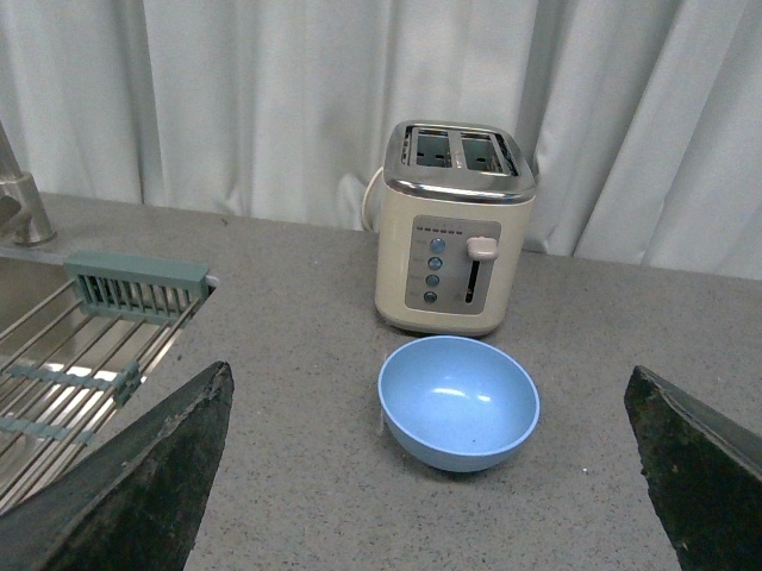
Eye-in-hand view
### does the gripper need to shift right to line up with the toaster
(yes/no)
Yes.

### does the gripper need to shift right to line up with the blue bowl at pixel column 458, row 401
(yes/no)
Yes.

### Let me know the depth of the toaster. Report lengths in cm. Roughly is fine. Write numbers in words.
Forty-five centimetres.

### Along the viewing direction, how far away is the blue bowl in cm? Roughly is fine. Write numbers in words.
Forty-six centimetres.

### End effector frame, image vertical: up or down toward the blue bowl?
Down.

